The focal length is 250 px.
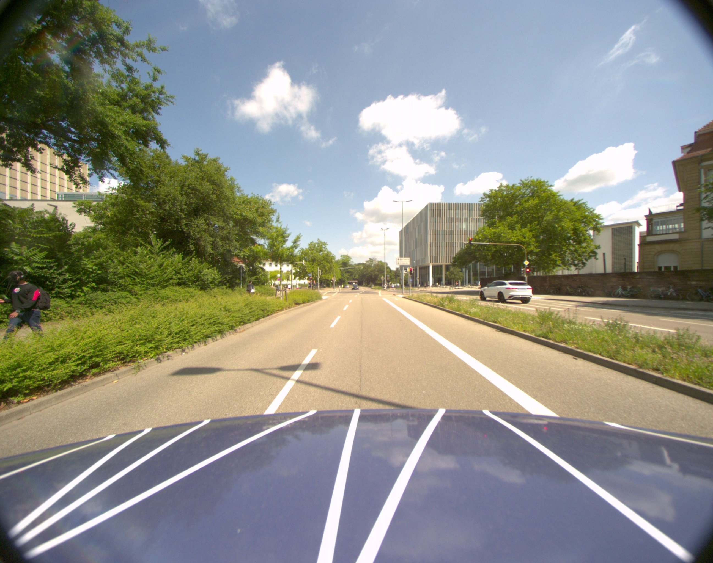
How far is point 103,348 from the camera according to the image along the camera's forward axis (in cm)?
431

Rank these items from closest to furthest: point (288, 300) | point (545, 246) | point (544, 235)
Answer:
point (288, 300), point (545, 246), point (544, 235)

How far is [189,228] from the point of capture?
55.8ft

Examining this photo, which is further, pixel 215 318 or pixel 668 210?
pixel 668 210

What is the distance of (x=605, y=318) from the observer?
11.2 meters

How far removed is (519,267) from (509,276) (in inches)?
161

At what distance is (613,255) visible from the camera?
50.8m

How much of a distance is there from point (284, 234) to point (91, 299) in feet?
28.9

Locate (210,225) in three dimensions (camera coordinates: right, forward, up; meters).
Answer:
(-11.58, 19.58, 4.59)

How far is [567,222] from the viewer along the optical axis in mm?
29152

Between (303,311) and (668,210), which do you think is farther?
(668,210)

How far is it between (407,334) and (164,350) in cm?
615

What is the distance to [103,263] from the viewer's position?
1016 centimetres

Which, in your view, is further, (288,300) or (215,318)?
(288,300)

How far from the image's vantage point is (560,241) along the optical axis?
99.6ft

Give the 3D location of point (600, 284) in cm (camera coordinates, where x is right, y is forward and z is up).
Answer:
(2314, 2385, 0)

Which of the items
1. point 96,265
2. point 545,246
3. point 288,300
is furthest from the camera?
point 545,246

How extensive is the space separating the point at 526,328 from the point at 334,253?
184ft

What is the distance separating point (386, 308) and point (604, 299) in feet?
66.6

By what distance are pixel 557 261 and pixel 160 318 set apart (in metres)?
45.0

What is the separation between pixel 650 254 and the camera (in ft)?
99.7

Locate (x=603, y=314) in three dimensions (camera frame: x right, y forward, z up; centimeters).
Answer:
(1261, 1287, -154)

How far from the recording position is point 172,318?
247 inches
